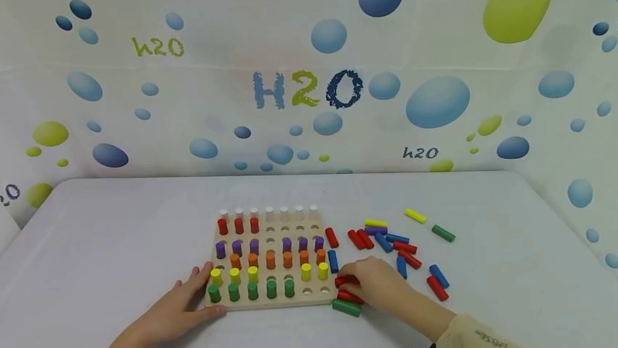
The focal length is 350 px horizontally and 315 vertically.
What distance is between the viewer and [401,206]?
68.6 cm

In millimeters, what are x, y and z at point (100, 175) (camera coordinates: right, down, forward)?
(-430, 2, 718)

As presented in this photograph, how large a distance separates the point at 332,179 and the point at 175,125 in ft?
1.135

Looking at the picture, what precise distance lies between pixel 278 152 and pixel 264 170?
0.064 meters

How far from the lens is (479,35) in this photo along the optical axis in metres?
0.568

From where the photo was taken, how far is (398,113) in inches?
26.81

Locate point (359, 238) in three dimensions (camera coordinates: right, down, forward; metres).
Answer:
(0.090, 0.126, 0.617)

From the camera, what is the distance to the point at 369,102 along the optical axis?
0.657 meters

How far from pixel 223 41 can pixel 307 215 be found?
1.180ft

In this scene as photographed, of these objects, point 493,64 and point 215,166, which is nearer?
point 493,64

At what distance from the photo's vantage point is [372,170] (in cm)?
79.2

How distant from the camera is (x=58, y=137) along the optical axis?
2.159ft

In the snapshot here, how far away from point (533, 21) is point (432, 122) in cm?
24.6

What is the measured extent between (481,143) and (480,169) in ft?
0.290

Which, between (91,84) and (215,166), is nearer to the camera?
(91,84)

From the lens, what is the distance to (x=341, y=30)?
54.5cm

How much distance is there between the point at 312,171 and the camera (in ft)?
2.561

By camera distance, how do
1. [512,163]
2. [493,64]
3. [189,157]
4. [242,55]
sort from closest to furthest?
[242,55], [493,64], [189,157], [512,163]

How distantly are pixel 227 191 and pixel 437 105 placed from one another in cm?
45.8

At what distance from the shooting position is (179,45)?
55.1cm

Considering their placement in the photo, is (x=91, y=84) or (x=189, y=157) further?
(x=189, y=157)

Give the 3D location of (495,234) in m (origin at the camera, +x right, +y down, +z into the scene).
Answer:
(0.349, 0.125, 0.649)

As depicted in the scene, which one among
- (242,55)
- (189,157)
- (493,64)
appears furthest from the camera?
(189,157)
